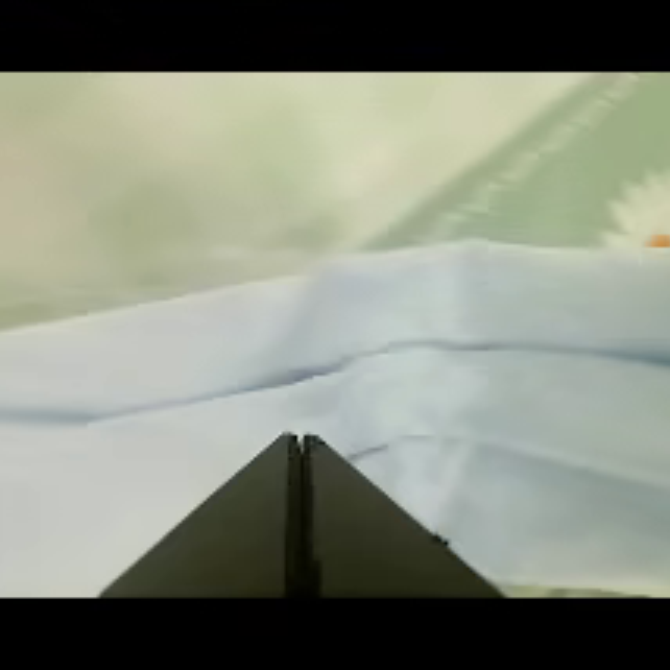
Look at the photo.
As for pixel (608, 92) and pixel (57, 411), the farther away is pixel (608, 92).
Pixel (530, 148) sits 17.1 inches from the camera.
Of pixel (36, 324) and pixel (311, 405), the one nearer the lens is pixel (36, 324).
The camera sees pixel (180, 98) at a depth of 12.5 inches.
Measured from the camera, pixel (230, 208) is 13.3 inches away.
